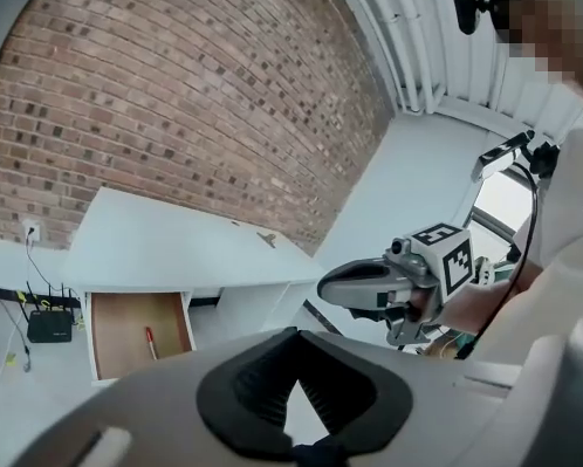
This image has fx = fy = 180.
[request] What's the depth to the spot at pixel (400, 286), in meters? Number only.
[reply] 0.160
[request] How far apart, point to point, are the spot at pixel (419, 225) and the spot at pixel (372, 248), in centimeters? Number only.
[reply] 42.5
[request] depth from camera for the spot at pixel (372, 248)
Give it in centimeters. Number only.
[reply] 137.8
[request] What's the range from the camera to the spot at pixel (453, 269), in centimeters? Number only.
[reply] 15.0
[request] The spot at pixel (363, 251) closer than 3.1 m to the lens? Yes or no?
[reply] Yes.
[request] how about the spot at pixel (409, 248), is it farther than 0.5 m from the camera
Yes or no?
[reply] No.
